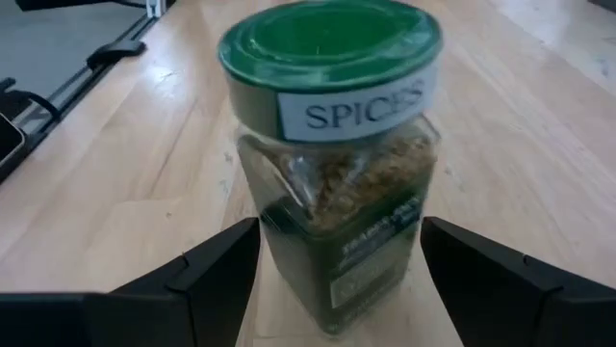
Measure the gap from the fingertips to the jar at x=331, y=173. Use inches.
around 1.8in
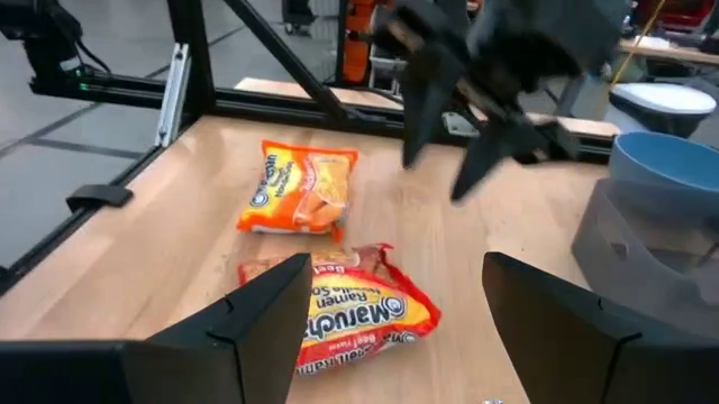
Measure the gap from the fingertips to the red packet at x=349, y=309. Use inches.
around 6.4in
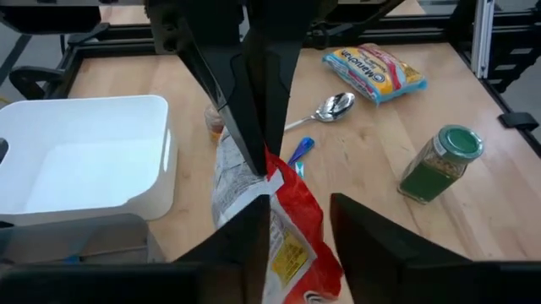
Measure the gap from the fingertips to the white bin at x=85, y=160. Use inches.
around 14.7in
